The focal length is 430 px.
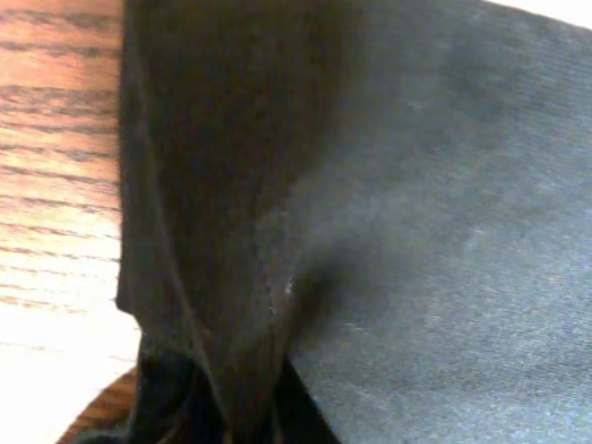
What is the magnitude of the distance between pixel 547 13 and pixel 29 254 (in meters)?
0.10

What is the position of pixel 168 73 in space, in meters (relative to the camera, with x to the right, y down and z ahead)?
(-0.021, -0.024, 0.068)

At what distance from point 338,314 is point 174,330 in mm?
35

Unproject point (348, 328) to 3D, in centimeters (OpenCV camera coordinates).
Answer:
(1.2, 2.4, 9.8)

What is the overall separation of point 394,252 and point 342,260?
11mm

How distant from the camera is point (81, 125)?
0.07 meters

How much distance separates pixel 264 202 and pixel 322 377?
0.05m

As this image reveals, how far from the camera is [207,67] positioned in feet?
0.23

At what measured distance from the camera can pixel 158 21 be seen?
0.210ft

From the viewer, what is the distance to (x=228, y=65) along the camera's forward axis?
70 millimetres

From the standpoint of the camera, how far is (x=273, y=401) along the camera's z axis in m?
0.07

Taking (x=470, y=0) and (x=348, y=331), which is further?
(x=348, y=331)

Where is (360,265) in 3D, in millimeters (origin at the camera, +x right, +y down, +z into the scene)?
(13, 9, 91)

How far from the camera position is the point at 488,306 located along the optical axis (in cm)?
9.5

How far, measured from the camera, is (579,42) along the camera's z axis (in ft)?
0.24

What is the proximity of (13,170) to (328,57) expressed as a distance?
0.192 ft

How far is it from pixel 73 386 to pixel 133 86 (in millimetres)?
73

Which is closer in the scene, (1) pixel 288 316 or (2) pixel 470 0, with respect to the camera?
(2) pixel 470 0

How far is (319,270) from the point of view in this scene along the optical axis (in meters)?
0.09

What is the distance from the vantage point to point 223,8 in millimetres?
65
